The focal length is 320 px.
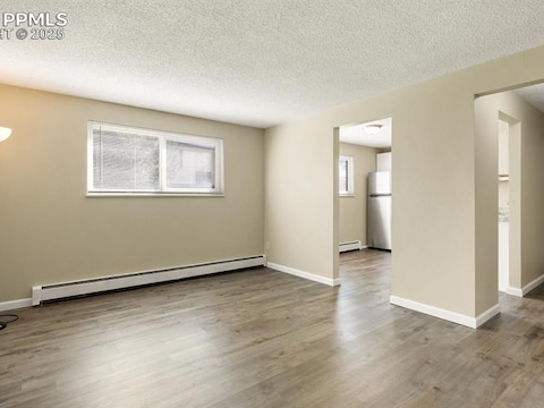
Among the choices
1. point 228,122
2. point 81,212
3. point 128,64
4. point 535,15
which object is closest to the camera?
point 535,15

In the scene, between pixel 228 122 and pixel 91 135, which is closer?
pixel 91 135

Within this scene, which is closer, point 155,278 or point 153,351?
point 153,351

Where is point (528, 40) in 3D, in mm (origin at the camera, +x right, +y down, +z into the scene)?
(1901, -1210, 2289)

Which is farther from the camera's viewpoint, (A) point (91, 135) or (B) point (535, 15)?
(A) point (91, 135)

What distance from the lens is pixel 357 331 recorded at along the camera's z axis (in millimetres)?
2762

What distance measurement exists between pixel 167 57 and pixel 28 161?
2.09 m

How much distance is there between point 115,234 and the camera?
4.14 m

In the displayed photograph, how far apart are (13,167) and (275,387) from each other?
3.50 meters

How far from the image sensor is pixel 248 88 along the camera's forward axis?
349 centimetres

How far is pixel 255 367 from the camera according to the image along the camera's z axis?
2208mm

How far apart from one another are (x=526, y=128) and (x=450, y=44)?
7.43 feet

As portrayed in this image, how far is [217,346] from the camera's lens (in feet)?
8.36

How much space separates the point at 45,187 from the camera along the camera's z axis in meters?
3.72

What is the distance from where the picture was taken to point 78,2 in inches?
79.8

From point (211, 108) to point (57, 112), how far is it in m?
1.72

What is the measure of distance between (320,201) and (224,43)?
248 cm

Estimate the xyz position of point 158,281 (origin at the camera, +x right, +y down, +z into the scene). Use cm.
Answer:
(-150, 103, 438)

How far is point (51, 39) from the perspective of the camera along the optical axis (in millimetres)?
2485

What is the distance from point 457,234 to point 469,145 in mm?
803

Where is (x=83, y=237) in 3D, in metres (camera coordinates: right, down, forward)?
(-2.22, 0.40, 3.94)

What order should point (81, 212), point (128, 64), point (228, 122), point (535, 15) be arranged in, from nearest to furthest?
point (535, 15)
point (128, 64)
point (81, 212)
point (228, 122)

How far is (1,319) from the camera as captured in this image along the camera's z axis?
10.5 feet
